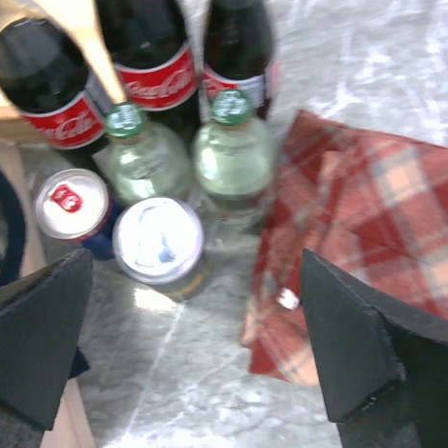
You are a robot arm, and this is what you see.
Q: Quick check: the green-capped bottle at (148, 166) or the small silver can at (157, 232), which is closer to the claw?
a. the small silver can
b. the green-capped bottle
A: a. the small silver can
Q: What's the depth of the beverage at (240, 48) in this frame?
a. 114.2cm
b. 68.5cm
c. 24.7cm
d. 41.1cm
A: c. 24.7cm
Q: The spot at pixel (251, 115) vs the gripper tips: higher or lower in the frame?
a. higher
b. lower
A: a. higher
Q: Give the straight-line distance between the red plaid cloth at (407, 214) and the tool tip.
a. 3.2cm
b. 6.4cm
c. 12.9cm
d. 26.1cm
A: d. 26.1cm
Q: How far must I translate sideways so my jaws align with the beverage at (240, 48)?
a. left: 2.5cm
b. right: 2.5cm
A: b. right: 2.5cm
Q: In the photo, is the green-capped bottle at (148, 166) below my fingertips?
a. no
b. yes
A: a. no
